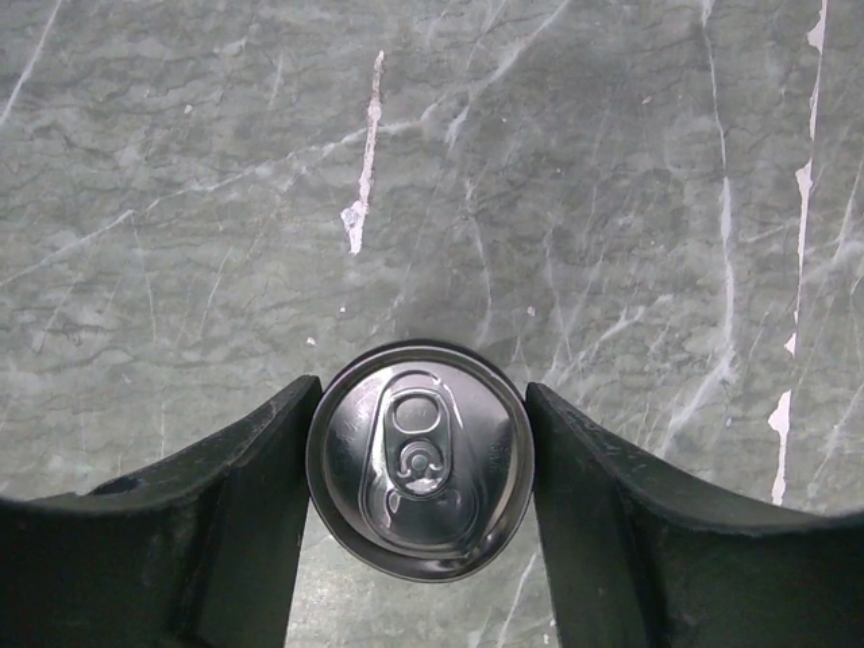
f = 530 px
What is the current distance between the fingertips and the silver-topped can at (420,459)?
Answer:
Approximately 0.025 meters.
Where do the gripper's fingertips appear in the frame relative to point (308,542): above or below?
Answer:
Above.
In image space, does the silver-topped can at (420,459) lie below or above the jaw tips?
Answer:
Below.
